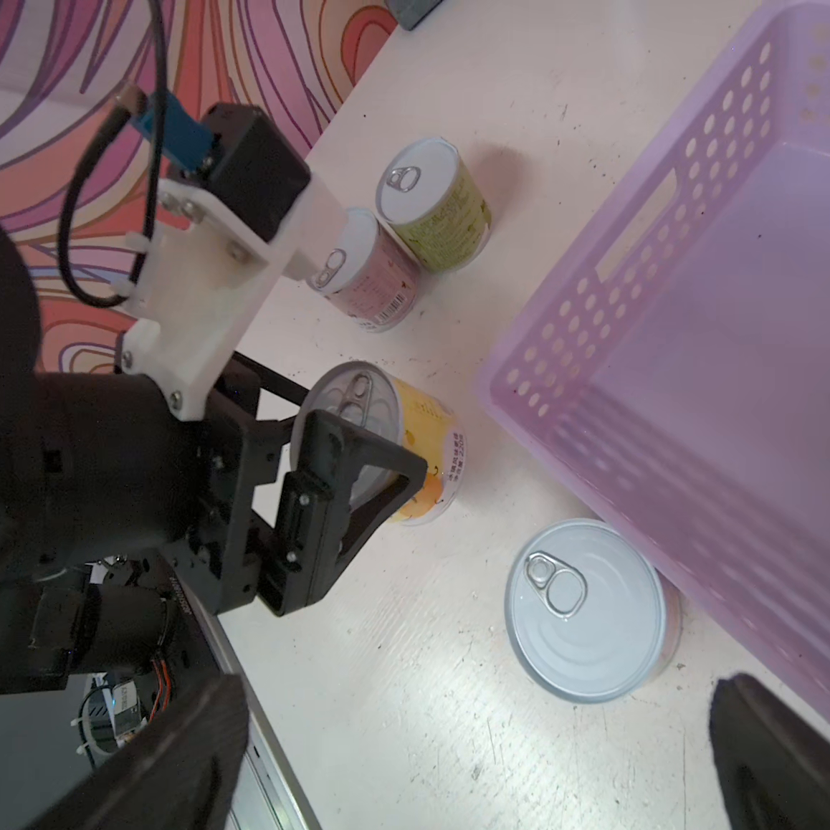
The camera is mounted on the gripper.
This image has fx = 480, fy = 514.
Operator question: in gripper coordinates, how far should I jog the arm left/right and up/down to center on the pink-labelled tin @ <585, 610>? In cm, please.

4.4 cm to the right; 8.1 cm down

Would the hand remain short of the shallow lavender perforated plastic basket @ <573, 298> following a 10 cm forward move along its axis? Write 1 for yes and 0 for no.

1

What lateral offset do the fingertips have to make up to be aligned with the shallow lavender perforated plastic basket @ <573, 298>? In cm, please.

4.6 cm to the right

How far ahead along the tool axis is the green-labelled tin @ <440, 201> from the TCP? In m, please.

0.328 m

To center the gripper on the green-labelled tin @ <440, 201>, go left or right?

Left

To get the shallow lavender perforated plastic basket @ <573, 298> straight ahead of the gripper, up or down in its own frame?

Up

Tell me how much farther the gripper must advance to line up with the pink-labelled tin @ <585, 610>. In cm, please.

10.1 cm

